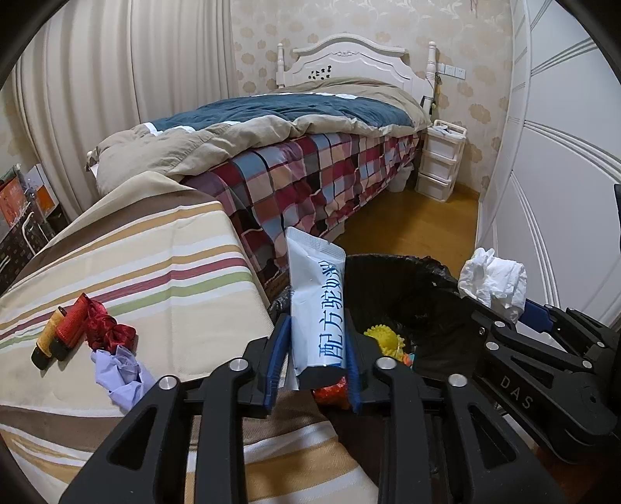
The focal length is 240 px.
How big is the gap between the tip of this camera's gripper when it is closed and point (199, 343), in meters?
0.080

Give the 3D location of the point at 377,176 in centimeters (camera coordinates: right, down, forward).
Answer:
(30.9, -39.4, 103.7)

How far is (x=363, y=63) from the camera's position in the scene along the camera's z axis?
4.847 feet

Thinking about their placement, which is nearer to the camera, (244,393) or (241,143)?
(244,393)

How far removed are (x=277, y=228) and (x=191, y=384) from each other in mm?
558

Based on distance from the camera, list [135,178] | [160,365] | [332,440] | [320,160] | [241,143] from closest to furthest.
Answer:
[332,440], [160,365], [135,178], [241,143], [320,160]

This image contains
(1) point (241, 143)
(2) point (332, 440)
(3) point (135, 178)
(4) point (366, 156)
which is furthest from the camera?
(4) point (366, 156)

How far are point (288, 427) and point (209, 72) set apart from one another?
2.532 metres

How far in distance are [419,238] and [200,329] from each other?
1326 mm

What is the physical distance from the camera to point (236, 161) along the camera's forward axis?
452 mm

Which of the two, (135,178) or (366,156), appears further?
(366,156)

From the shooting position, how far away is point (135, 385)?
0.331 ft

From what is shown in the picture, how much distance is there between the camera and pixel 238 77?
1857mm

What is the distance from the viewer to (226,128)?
1.355 feet

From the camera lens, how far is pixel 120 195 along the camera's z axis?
25.0 cm

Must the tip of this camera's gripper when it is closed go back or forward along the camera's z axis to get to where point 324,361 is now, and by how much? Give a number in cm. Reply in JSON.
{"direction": "back", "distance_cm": 4.8}

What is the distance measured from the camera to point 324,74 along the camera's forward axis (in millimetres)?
1733

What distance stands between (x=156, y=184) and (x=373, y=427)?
424mm

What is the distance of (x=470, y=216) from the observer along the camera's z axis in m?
1.458

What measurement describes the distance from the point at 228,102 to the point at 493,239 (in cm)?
186.5

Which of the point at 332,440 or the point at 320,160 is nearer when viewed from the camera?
the point at 332,440

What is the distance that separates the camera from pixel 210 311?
0.531 feet

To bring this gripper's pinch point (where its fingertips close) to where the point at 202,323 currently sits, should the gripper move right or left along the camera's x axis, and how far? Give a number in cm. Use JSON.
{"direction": "left", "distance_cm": 7.8}

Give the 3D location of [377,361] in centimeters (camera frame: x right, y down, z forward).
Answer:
(2.3, 3.5, 7.5)

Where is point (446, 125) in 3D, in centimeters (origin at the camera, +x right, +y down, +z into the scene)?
(103.3, -103.8, 139.9)

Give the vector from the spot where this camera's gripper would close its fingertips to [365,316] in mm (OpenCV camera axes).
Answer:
(78, 47, 202)

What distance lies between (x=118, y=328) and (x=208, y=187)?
1.116 feet
